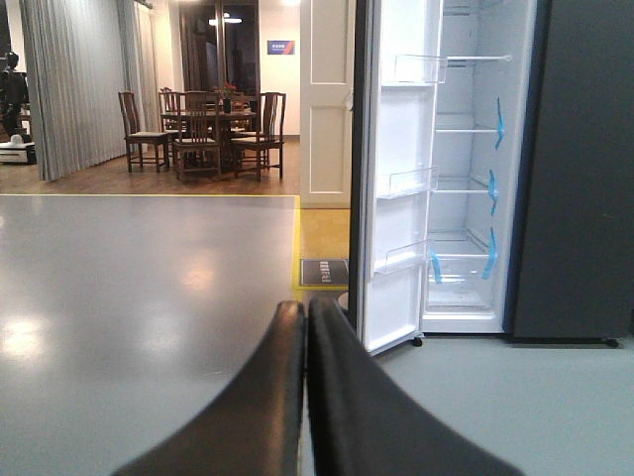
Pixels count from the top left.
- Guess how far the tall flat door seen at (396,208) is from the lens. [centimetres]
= 175.6
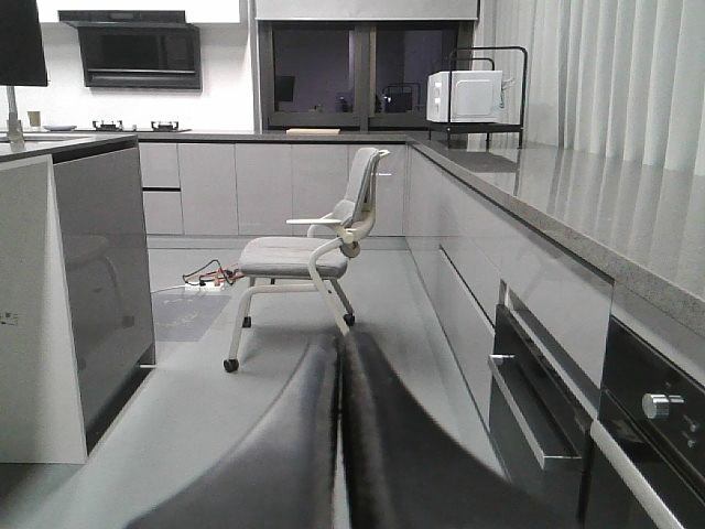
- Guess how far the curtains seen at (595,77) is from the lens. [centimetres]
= 233.5
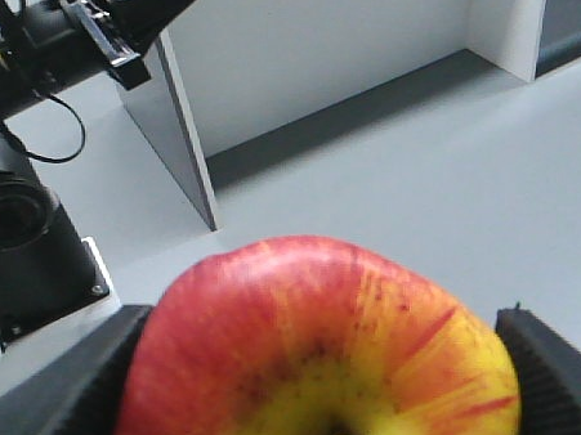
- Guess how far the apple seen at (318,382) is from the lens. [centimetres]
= 9.7
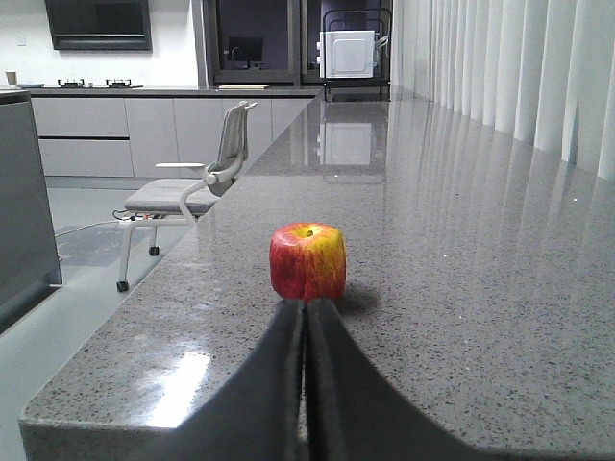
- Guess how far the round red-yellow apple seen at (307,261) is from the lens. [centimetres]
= 37.9
